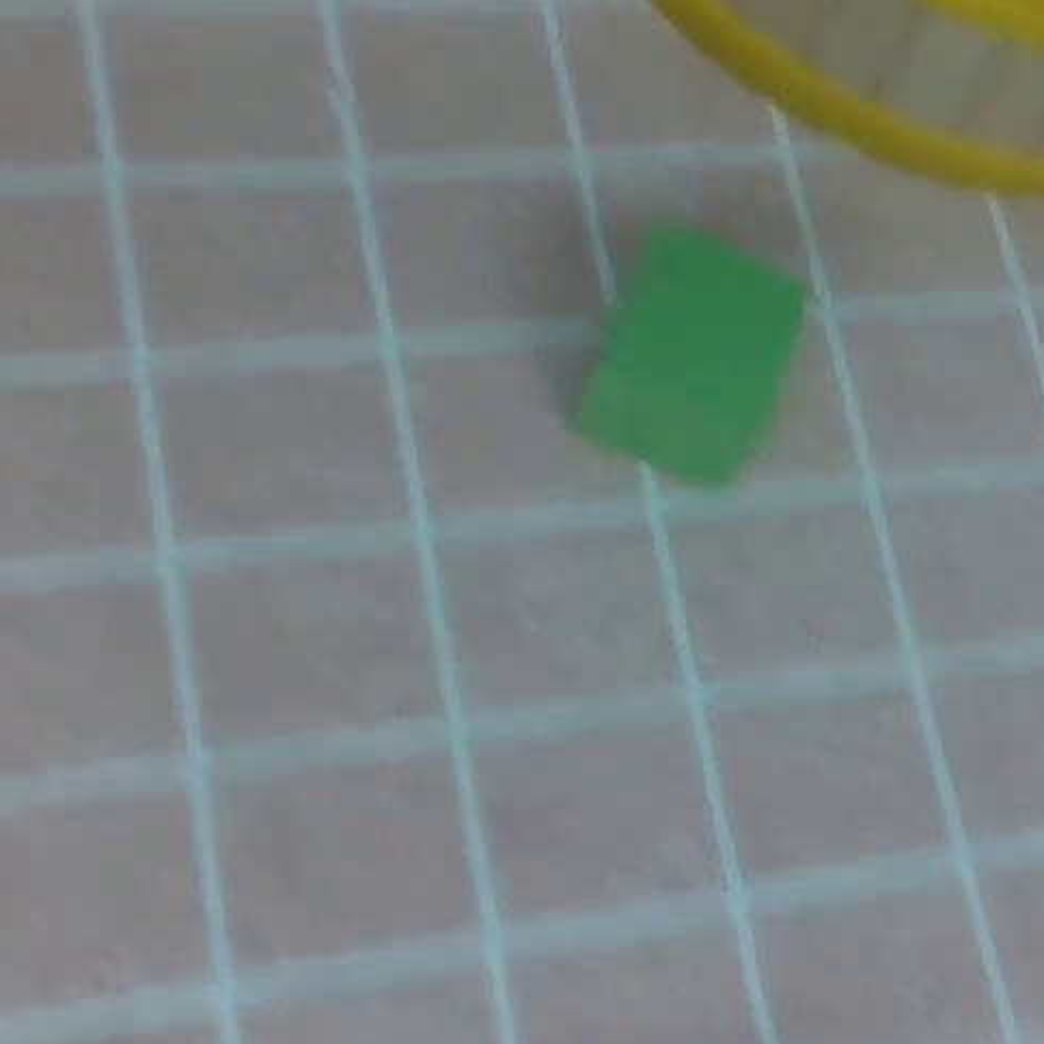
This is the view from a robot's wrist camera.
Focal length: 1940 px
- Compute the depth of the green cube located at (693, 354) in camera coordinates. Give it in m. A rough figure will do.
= 0.39
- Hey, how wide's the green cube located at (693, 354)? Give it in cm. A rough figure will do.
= 4
